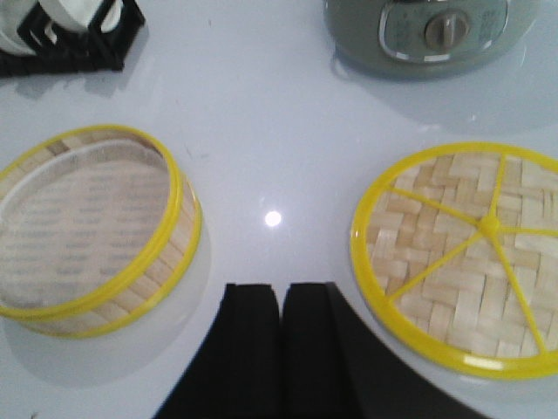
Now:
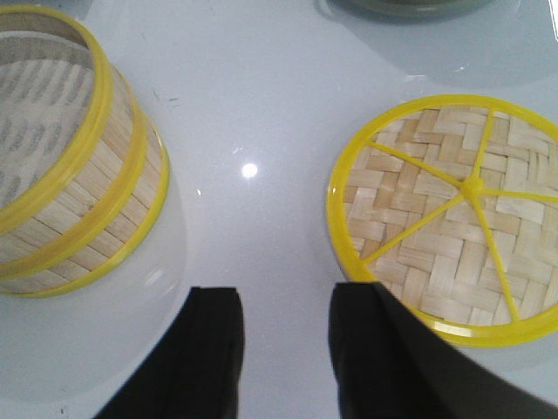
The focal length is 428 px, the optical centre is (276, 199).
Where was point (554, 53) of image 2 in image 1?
out of view
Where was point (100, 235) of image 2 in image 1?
[140, 277]
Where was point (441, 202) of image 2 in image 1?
[461, 241]
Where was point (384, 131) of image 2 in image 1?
[401, 177]
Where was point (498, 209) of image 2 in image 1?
[517, 245]
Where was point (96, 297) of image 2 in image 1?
[133, 339]
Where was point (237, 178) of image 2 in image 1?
[264, 224]
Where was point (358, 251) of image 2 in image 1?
[383, 289]
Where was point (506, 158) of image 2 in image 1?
[521, 198]
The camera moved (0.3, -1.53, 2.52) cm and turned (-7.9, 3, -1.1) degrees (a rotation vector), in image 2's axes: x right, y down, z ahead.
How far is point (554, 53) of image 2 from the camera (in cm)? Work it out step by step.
Match in image 1: out of view, so can't triangulate
Depth ≈ 43.0 cm
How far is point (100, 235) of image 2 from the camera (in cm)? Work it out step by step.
Match in image 1: (140, 277)
Lens distortion: small
Without the rotation = (140, 277) rotated by (7.9, -3, 1.1) degrees = (116, 215)
Shift in y = 215 - 235 = -20 px
Pixels from centre = 215 - 199 = 16 px
Depth = (focal length × move down - pixels from centre × move ahead) / shift = (428 × (-1.53) - 16 × 2.52) / (-20) = (-654.84 - 40.32) / (-20) = -695.16 / (-20) = 34.8 cm
